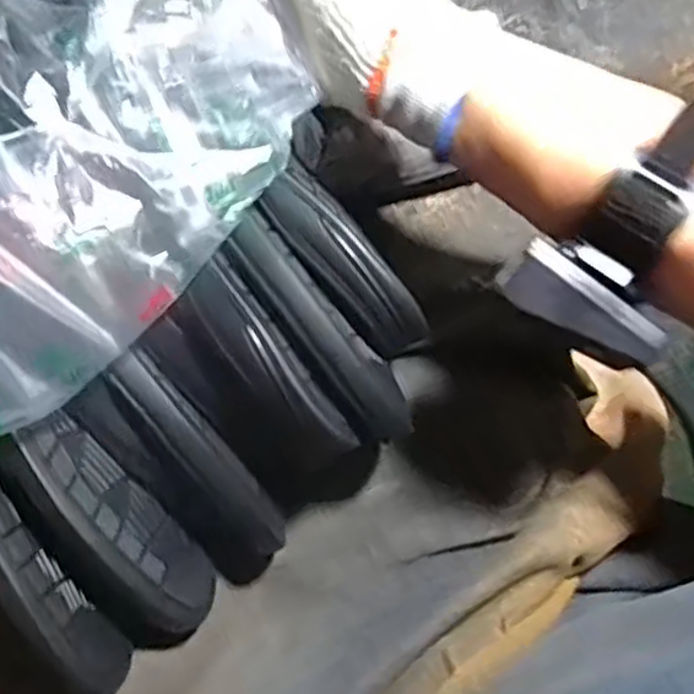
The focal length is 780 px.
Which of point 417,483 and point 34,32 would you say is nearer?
point 34,32

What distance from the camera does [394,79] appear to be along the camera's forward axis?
13.78 inches

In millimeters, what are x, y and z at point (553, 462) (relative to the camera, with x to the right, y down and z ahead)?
(124, 68, 485)

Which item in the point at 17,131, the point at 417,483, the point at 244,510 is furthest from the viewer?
the point at 417,483

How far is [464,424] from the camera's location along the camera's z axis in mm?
480

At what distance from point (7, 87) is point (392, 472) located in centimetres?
29.9

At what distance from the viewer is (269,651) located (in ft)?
1.514

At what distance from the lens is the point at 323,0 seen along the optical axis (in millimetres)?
344

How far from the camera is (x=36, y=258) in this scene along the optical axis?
13.19 inches

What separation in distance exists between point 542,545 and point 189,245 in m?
0.233

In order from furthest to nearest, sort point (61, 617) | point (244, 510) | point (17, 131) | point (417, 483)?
point (417, 483) > point (244, 510) > point (61, 617) > point (17, 131)

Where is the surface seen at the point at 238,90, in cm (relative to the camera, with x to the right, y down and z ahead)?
(-4.9, -11.6, 34.0)

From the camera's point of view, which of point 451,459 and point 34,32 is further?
point 451,459

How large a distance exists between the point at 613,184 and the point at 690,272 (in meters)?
0.046

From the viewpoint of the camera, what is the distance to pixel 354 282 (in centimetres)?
38.6

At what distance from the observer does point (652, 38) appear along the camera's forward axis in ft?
1.572

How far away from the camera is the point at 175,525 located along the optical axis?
0.414 metres

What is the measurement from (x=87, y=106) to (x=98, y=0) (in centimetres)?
5.4

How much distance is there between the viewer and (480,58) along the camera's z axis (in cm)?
34.1

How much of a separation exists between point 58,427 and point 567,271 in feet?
0.807

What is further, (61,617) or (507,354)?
(507,354)

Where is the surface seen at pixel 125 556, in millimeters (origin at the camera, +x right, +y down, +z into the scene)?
(-105, 98, 370)

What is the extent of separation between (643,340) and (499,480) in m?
0.179
